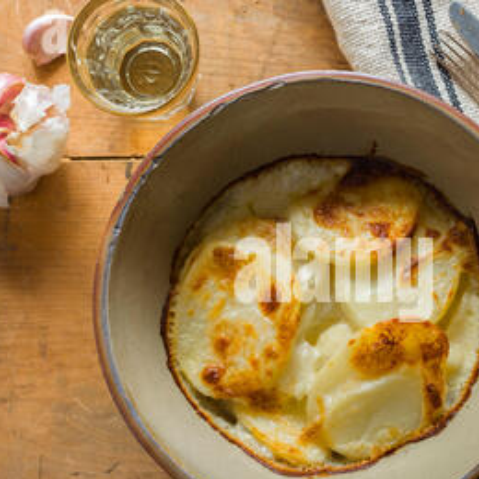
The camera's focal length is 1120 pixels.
distance camera the potato gratin near (319, 327)
Answer in inches. Use a full sentence. Seen from the camera, the potato gratin near (319, 327) lies at a depth of 22.6 in.
What distance separates the bowl rim near (146, 432) from the camera? Answer in inches. Use a full sentence. Relative to the camera, the bowl rim near (146, 432) sits at a depth of 20.7 in.
If I'm looking through this camera, how far away is the point at (2, 54)? Answer in inches. Use a full sentence. The point at (2, 54) lies at roughly 25.0 in from the camera.
how far apart the point at (417, 452) and the potato gratin near (319, 327)
Answer in inches. Use a full sentence. The distance of the point at (417, 452) from the potato gratin near (319, 327) is about 3.2 in.
What depth would a depth sensor at the camera report for the ceramic bowl near (257, 146)? Answer in inches. Use a full sentence. From where the picture was taken, the ceramic bowl near (257, 146) is about 22.8 in away.
What distance is the point at (52, 419) from the camera at? Answer in inches. Use a full sentence. The point at (52, 419) appears at a camera distance of 24.6 in.
The point at (58, 96) — depth? Answer in inches. Use a full sentence. Along the camera's viewing axis, the point at (58, 96) is 24.1 in out.
Tell me the distance from the viewpoint to the point at (417, 452). Answer in inches. Use a full sentence. Measured from the camera, the point at (417, 452) is 22.2 in away.
